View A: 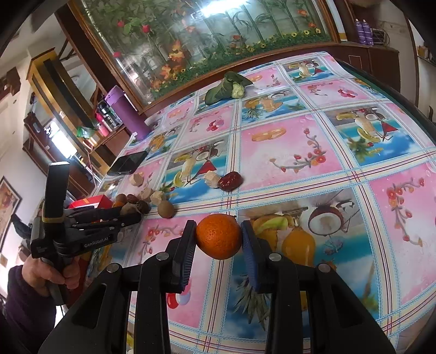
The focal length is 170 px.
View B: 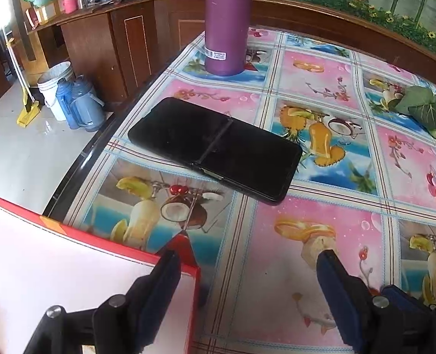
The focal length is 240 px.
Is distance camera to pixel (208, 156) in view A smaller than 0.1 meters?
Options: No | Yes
No
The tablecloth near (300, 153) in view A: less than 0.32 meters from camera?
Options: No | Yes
Yes
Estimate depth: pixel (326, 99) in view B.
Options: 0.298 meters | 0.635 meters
0.298 meters
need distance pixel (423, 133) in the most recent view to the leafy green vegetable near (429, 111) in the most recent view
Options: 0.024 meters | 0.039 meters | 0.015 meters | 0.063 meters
0.039 meters
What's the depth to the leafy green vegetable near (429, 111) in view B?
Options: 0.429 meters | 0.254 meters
0.254 meters
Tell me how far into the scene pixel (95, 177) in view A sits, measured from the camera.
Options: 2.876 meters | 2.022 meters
2.022 meters
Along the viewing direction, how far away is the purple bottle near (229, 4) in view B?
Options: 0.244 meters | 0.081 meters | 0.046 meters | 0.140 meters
0.244 meters
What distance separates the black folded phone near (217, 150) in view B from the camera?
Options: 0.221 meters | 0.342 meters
0.221 meters
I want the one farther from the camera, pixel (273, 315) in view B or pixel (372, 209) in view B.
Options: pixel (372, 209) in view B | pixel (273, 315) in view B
pixel (372, 209) in view B
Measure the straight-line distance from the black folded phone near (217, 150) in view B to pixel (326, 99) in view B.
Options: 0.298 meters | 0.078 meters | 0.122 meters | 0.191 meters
0.191 meters
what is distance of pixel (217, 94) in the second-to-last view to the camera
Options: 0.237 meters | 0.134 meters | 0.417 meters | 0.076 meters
0.417 meters
